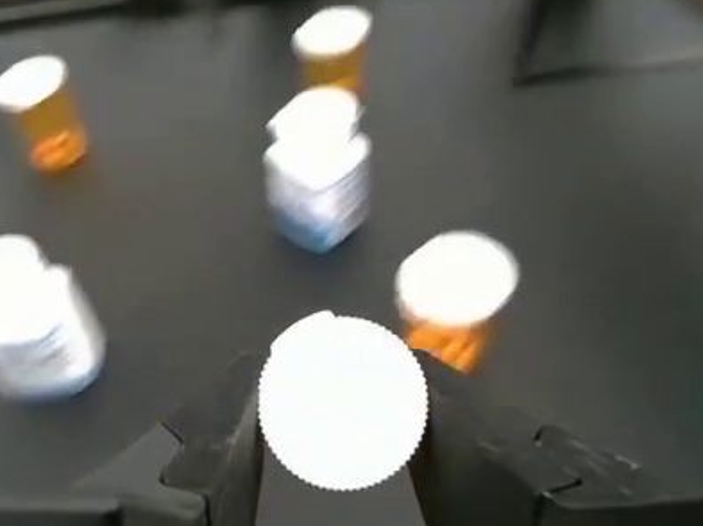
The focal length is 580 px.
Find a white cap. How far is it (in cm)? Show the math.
Location: (344, 394)
Opposite edges: (262, 377), (423, 430)
Size in the image = sqrt((423 - 262)^2 + (430 - 377)^2) = 169 px
True size ≈ 2.6 cm
Depth = focal length * true size / size in the image = 580 * 2.6 / 169 = 8.9 cm
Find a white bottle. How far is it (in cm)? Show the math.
Location: (315, 160)
Opposite edges: (316, 88), (316, 251)
Size in the image = 251 - 88 = 163 px
True size ≈ 9.7 cm
Depth = focal length * true size / size in the image = 580 * 9.7 / 163 = 34.5 cm
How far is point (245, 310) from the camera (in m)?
0.342
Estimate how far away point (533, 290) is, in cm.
33.2
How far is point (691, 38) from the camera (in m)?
0.470
